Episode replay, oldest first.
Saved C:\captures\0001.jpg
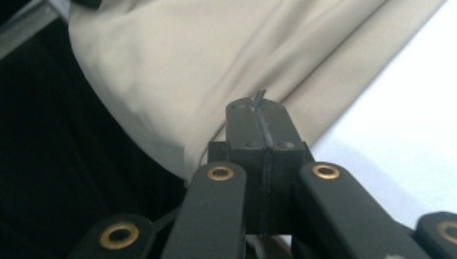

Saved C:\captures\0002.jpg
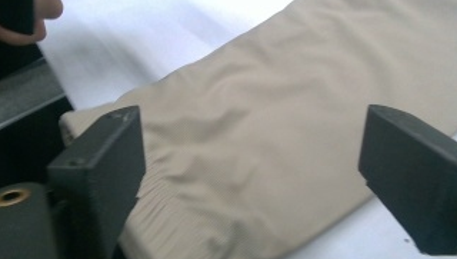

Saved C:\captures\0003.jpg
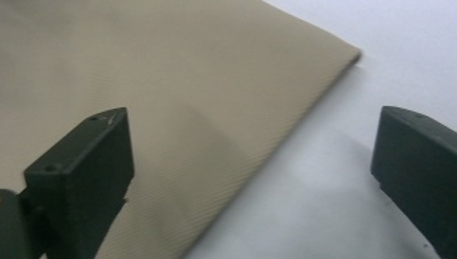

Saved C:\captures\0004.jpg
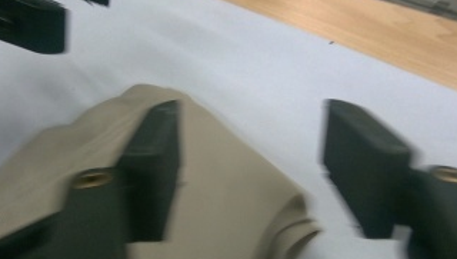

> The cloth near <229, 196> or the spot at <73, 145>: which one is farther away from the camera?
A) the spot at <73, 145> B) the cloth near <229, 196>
A
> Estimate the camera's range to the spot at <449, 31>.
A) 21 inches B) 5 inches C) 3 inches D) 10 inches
D
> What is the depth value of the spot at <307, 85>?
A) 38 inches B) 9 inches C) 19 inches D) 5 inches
B
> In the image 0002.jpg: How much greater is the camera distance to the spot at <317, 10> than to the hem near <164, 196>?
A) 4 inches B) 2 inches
A
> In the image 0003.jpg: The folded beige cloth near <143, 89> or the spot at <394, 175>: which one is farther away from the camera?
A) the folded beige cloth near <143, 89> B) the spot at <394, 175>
A
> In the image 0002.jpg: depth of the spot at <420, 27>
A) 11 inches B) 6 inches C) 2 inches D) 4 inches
A
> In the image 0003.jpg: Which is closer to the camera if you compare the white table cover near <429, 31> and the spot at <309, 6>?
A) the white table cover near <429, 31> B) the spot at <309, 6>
A
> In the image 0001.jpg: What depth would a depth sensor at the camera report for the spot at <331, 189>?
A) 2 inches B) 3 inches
B
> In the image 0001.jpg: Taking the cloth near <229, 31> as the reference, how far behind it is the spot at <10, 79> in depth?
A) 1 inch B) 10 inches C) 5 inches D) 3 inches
C
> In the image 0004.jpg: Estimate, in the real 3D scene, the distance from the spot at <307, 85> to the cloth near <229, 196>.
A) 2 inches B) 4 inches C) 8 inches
B
